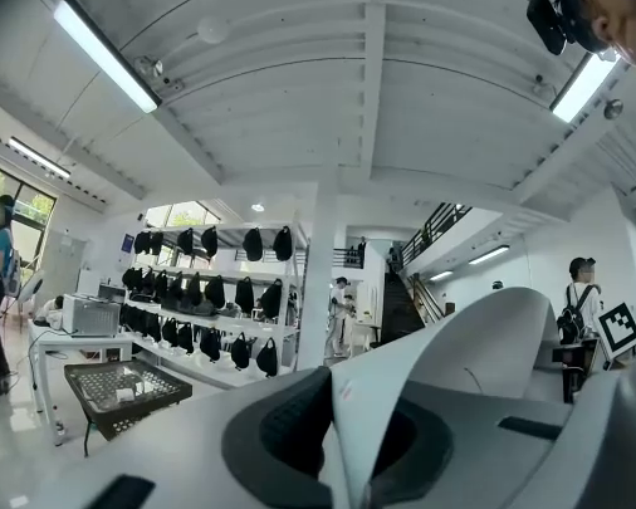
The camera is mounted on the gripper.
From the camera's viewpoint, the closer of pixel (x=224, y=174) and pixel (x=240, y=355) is pixel (x=240, y=355).
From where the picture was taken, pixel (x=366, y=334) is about 3.25 m away.
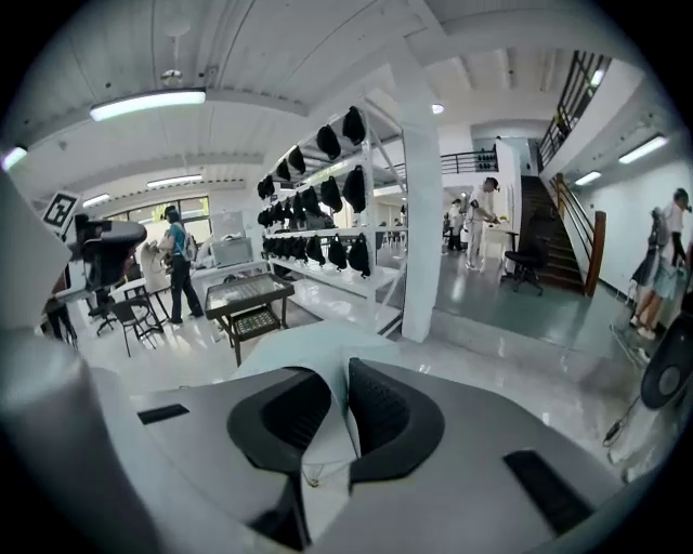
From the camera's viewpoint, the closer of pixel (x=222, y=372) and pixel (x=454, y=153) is pixel (x=222, y=372).
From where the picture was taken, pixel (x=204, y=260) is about 1.52 m away.
